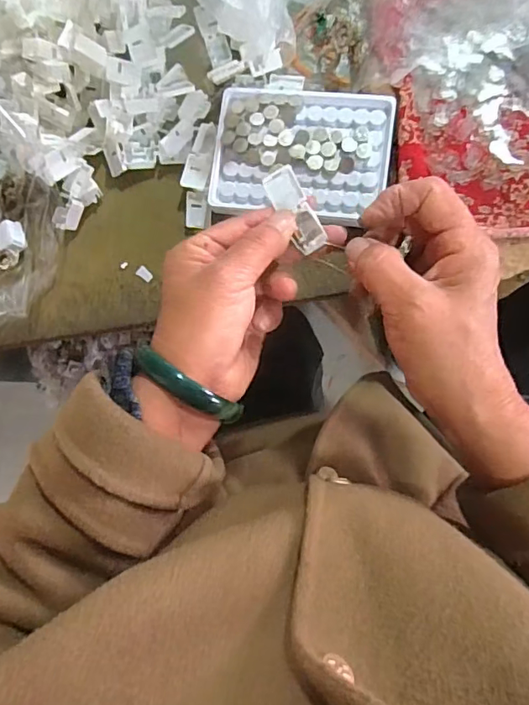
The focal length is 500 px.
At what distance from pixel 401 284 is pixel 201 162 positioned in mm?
216

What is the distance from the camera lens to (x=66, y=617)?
193mm

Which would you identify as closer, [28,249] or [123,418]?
[123,418]

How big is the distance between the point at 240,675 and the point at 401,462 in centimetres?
24.0

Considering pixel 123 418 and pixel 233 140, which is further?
pixel 233 140

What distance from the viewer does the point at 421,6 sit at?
37.2 cm

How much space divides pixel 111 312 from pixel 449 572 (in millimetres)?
305

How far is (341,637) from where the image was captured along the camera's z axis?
206mm

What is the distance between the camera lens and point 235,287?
0.263 metres

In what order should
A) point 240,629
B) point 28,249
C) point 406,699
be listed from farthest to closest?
point 28,249 → point 240,629 → point 406,699

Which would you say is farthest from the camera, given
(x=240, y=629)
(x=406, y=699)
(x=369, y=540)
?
(x=369, y=540)

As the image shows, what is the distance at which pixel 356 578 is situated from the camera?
22.5cm

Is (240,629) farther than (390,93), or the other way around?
(390,93)

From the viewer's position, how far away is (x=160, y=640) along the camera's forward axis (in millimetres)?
196

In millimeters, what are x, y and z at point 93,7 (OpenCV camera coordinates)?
(-132, -268, 391)

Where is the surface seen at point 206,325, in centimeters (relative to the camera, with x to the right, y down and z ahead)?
(-3.0, -1.4, 26.1)

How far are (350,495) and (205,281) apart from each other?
135mm

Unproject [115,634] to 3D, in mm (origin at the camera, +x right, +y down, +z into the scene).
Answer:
(-56, 107, 190)

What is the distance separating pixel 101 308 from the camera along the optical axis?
407 millimetres

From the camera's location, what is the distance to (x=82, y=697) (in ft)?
0.571

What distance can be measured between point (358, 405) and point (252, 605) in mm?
247

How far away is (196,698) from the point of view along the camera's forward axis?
18.8cm

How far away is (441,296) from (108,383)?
180 mm
